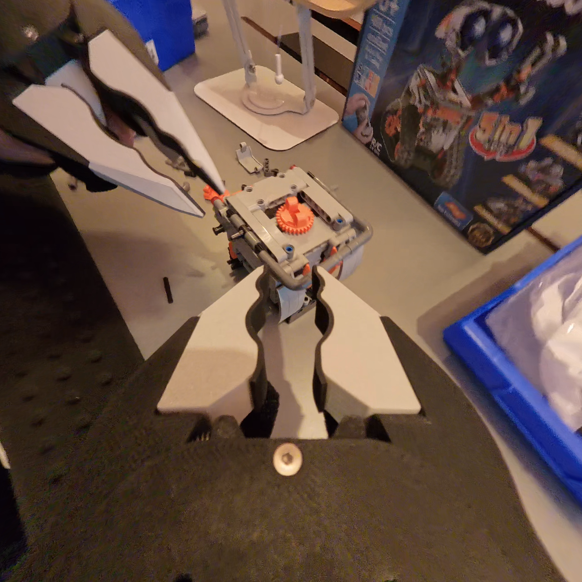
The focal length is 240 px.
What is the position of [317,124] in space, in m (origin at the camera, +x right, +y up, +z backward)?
(0.045, 0.285, -0.418)

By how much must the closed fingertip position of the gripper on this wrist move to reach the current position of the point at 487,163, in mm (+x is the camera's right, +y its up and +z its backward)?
(220, 128, -121)

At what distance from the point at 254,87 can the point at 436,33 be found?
300 millimetres

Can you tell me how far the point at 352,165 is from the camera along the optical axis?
1.263 ft

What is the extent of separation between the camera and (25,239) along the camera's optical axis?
24.9cm

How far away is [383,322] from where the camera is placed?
9.1 centimetres

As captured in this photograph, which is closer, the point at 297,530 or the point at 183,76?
the point at 297,530

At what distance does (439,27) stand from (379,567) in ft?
1.342

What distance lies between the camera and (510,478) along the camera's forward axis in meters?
0.050

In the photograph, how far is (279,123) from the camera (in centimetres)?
40.9

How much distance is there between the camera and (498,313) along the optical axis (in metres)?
0.236

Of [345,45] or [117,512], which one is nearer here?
[117,512]

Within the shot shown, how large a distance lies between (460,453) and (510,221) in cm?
33.6

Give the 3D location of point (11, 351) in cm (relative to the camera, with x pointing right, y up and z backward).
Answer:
(-23.0, -4.9, -20.1)

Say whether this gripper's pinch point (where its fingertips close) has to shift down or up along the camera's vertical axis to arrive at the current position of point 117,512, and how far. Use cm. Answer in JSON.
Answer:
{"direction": "down", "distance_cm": 5.3}

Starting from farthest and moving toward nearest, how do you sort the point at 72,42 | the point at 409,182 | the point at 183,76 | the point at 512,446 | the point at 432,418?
the point at 183,76, the point at 409,182, the point at 512,446, the point at 72,42, the point at 432,418

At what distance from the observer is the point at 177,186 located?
15.5 centimetres

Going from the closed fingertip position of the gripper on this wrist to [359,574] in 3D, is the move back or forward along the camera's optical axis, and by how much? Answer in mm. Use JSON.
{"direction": "back", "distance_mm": 116}

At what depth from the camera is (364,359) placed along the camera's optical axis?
7.7cm

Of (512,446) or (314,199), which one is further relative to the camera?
(512,446)

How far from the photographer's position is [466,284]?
0.303m

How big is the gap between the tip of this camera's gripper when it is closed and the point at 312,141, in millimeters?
341

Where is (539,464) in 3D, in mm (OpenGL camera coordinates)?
(226, -158, -222)

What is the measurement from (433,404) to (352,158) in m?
0.412

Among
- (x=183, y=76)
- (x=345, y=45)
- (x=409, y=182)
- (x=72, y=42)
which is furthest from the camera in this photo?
(x=345, y=45)

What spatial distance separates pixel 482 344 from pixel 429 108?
28.2 cm

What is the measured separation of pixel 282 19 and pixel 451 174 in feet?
2.127
